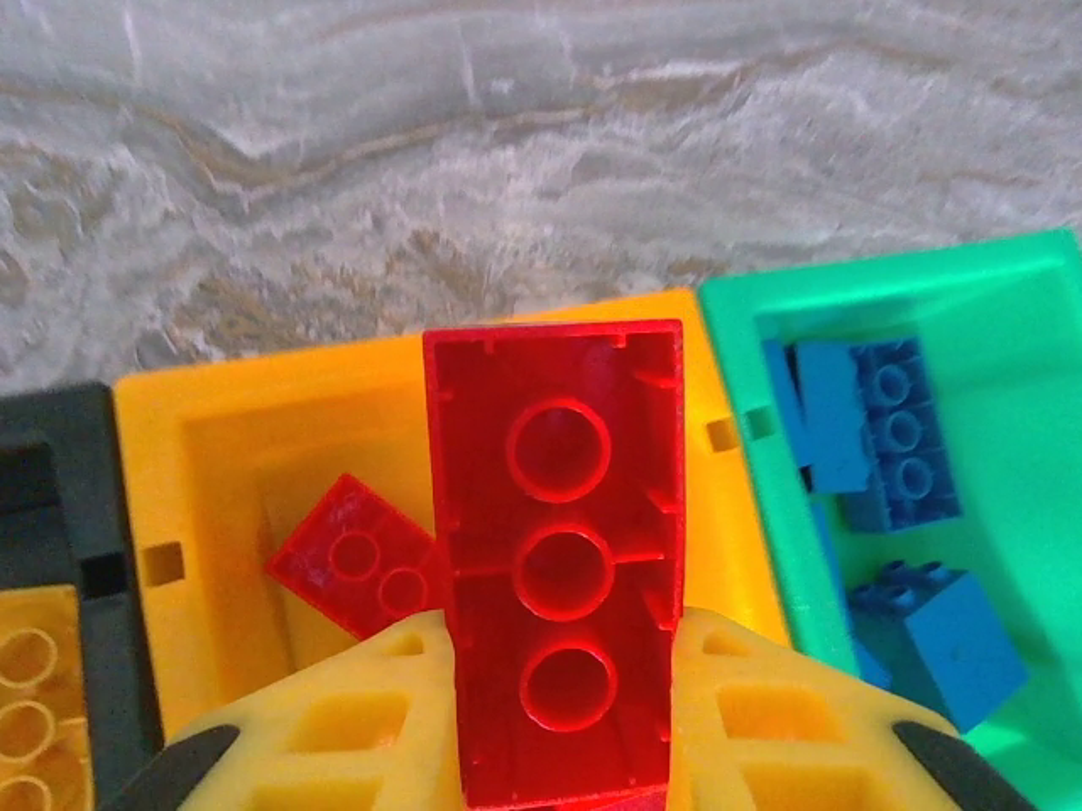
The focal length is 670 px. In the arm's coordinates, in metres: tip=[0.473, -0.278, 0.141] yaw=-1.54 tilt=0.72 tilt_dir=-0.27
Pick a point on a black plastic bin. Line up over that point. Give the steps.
Black plastic bin: at (60, 482)
Spot straight below the gripper: (558, 655)
Offset right in the picture: about -0.081 m
Offset up in the picture: about 0.027 m
Picture right, in the arm's axes = (cos(yaw), sin(yaw)) = (cos(-1.54), sin(-1.54)) = (0.031, -1.000)
Picture up, in the arm's axes = (-sin(yaw), cos(yaw)) = (1.000, 0.031)
Move = offset right * picture right + offset up * picture up = -0.081 * (0.031, -1.000) + 0.027 * (1.000, 0.031) = (0.024, 0.082) m
New position = tip + move = (0.473, -0.278) + (0.024, 0.082) = (0.497, -0.196) m
Length of the move = sqrt(0.024^2 + 0.082^2) = 0.085 m
Lined up to begin with (within 0.02 m)? 0.085 >= 0.02, so no
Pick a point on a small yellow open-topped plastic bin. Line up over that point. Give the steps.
Small yellow open-topped plastic bin: at (203, 448)
Spot straight below the gripper: (558, 655)
Offset right in the picture: about -0.061 m
Offset up in the picture: about 0.035 m
Picture right, in the arm's axes = (cos(yaw), sin(yaw)) = (cos(-1.54), sin(-1.54)) = (0.031, -1.000)
Picture up, in the arm's axes = (-sin(yaw), cos(yaw)) = (1.000, 0.031)
Move = offset right * picture right + offset up * picture up = -0.061 * (0.031, -1.000) + 0.035 * (1.000, 0.031) = (0.033, 0.062) m
New position = tip + move = (0.473, -0.278) + (0.033, 0.062) = (0.506, -0.216) m
Length of the move = sqrt(0.033^2 + 0.062^2) = 0.070 m
Lined up to begin with (within 0.02 m)? 0.070 >= 0.02, so no
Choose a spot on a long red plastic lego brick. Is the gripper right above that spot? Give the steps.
Long red plastic lego brick: at (555, 541)
Spot straight below the gripper: (558, 655)
Offset right in the picture: about -0.004 m
Offset up in the picture: about 0.016 m
Picture right, in the arm's axes = (cos(yaw), sin(yaw)) = (cos(-1.54), sin(-1.54)) = (0.031, -1.000)
Picture up, in the arm's axes = (-sin(yaw), cos(yaw)) = (1.000, 0.031)
Move = offset right * picture right + offset up * picture up = -0.004 * (0.031, -1.000) + 0.016 * (1.000, 0.031) = (0.016, 0.004) m
New position = tip + move = (0.473, -0.278) + (0.016, 0.004) = (0.489, -0.274) m
Length of the move = sqrt(0.016^2 + 0.004^2) = 0.016 m
Lined up (within 0.02 m)? 0.016 < 0.02, so yes
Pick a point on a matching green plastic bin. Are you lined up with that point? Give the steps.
Matching green plastic bin: at (744, 330)
Spot straight below the gripper: (558, 655)
Offset right in the picture: about 0.053 m
Offset up in the picture: about 0.065 m
Picture right, in the arm's axes = (cos(yaw), sin(yaw)) = (cos(-1.54), sin(-1.54)) = (0.031, -1.000)
Picture up, in the arm's axes = (-sin(yaw), cos(yaw)) = (1.000, 0.031)
Move = offset right * picture right + offset up * picture up = 0.053 * (0.031, -1.000) + 0.065 * (1.000, 0.031) = (0.067, -0.051) m
New position = tip + move = (0.473, -0.278) + (0.067, -0.051) = (0.540, -0.329) m
Length of the move = sqrt(0.067^2 + (-0.051)^2) = 0.084 m
Lined up (within 0.02 m)? 0.084 >= 0.02, so no
